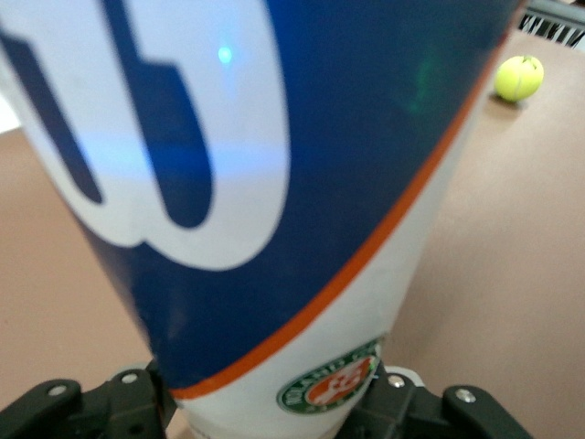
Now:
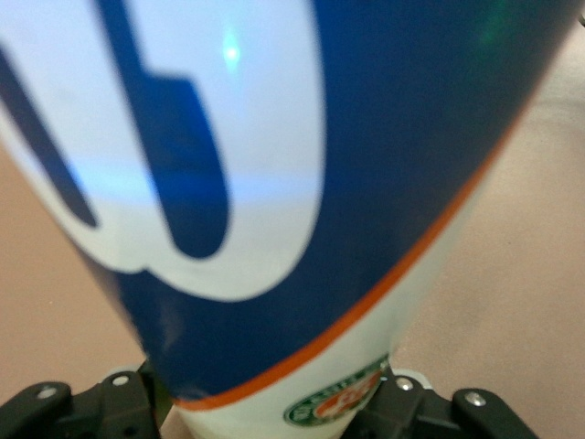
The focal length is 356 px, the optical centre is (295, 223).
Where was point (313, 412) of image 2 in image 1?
moved
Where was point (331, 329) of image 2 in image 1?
moved
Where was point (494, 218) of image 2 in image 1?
[468, 269]
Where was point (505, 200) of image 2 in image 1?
[479, 252]
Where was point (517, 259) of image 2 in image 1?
[487, 310]
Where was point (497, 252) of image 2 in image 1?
[470, 304]
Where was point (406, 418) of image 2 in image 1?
on the gripper
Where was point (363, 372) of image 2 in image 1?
on the gripper
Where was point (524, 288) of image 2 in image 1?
[491, 339]
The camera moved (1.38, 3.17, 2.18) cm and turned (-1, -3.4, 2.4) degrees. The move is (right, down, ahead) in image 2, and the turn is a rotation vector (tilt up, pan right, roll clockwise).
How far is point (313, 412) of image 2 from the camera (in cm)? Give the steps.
Same point in image 1: it moved, so can't triangulate
Depth ≈ 8.4 cm
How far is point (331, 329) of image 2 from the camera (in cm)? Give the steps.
Same point in image 1: it moved, so can't triangulate
Depth ≈ 6.5 cm
